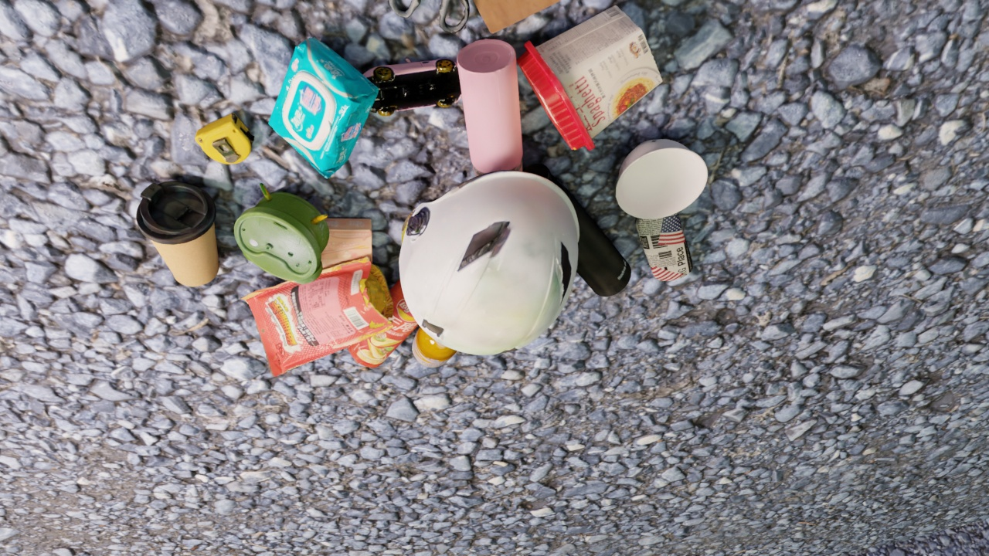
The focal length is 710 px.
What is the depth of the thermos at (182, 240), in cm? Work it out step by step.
Edge pixels: (179, 181), (180, 283)
Real size across the view ≈ 13.2 cm
Size in pixels = √((180 - 179)² + (283 - 181)²) = 102 px
Depth = focal length × real size / size in pixels = 710 × 13.2 / 102 = 91.9 cm
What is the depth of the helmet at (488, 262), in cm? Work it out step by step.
Edge pixels: (489, 173), (488, 354)
Real size across the view ≈ 22.4 cm
Size in pixels = √((489 - 488)² + (354 - 173)²) = 181 px
Depth = focal length × real size / size in pixels = 710 × 22.4 / 181 = 87.9 cm
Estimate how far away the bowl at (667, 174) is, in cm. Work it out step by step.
Edge pixels: (617, 180), (707, 180)
Real size across the view ≈ 11.7 cm
Size in pixels = 707 - 617 = 90 px
Depth = focal length × real size / size in pixels = 710 × 11.7 / 90 = 92.3 cm
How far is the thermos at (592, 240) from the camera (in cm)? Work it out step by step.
Edge pixels: (527, 167), (620, 291)
Real size across the view ≈ 21.8 cm
Size in pixels = √((620 - 527)² + (291 - 167)²) = 155 px
Depth = focal length × real size / size in pixels = 710 × 21.8 / 155 = 99.9 cm
